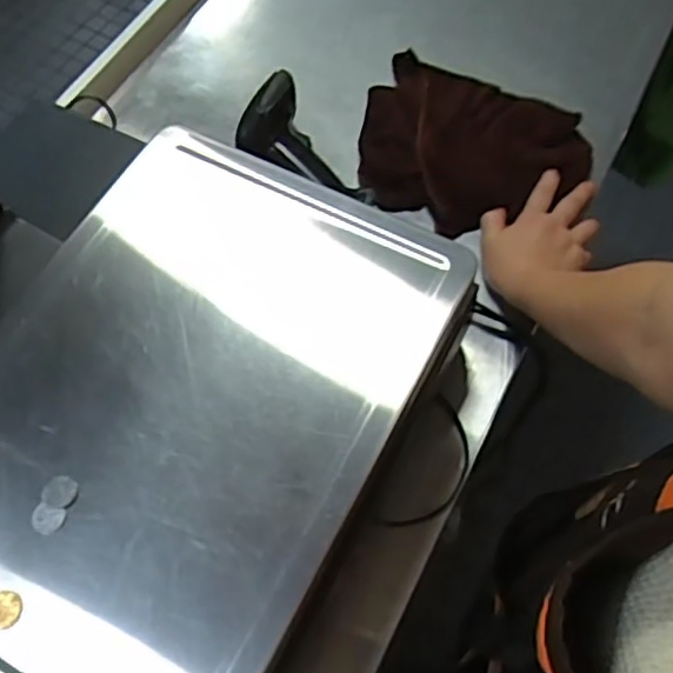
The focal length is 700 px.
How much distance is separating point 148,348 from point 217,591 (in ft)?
0.51

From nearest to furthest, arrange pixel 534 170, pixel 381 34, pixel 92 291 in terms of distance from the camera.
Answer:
1. pixel 92 291
2. pixel 534 170
3. pixel 381 34

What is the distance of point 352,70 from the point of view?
76.2 centimetres

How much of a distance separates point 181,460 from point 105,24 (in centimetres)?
182.2

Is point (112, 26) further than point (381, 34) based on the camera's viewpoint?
Yes

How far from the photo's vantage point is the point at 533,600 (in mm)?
538

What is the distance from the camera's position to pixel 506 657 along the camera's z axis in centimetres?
48.9

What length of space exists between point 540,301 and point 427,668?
94.6cm

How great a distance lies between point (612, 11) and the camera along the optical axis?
2.638ft

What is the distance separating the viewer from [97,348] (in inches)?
17.47

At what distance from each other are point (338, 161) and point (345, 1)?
202 mm

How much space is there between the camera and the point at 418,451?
57.3 cm

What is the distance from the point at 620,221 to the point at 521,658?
4.178 ft

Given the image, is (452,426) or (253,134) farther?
(253,134)

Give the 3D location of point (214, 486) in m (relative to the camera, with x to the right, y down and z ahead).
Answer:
(-0.070, 0.087, 0.404)

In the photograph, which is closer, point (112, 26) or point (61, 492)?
point (61, 492)

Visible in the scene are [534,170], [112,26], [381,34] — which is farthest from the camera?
[112,26]

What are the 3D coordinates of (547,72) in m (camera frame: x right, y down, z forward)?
(0.225, -0.282, 0.744)

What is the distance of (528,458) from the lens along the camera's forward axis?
1178mm

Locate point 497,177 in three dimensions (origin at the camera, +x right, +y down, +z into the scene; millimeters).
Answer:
(145, -144, 630)

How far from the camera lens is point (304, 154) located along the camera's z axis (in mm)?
658

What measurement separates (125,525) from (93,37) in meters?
1.82

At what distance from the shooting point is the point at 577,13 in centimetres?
80.0
